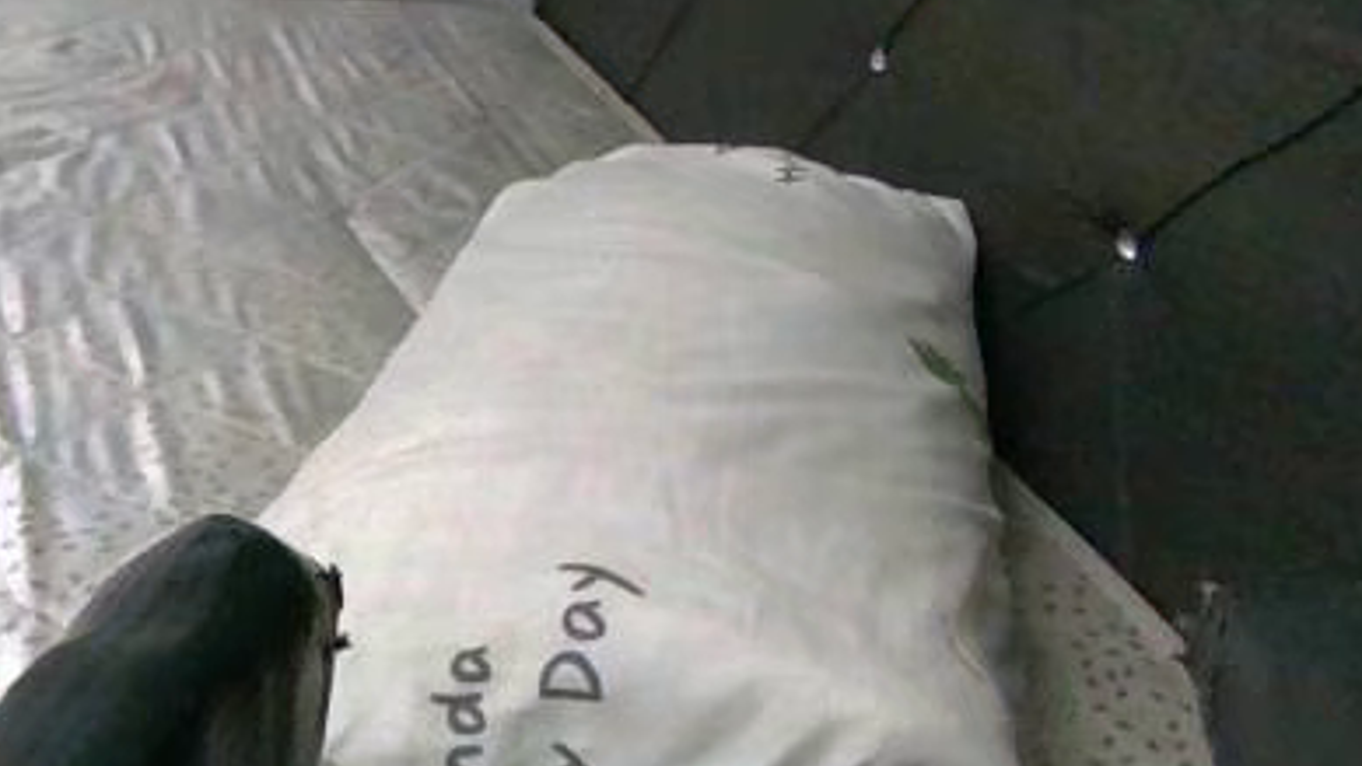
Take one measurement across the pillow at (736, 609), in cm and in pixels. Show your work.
Physical size ≈ 27.3 cm
Endpoints: (355, 642), (1004, 587)
Size in the image = √((1004 - 355)² + (642 - 587)²) = 651 px
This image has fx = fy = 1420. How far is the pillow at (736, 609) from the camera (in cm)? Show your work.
Distance from the camera = focal length · physical size / size in the image = 1420 · 27.3 / 651 = 59.5 cm
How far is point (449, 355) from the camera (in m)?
0.675
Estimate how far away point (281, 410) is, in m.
0.841
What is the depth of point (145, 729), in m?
0.071
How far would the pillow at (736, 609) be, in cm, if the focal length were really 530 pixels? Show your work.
Distance from the camera = focal length · physical size / size in the image = 530 · 27.3 / 651 = 22.2 cm
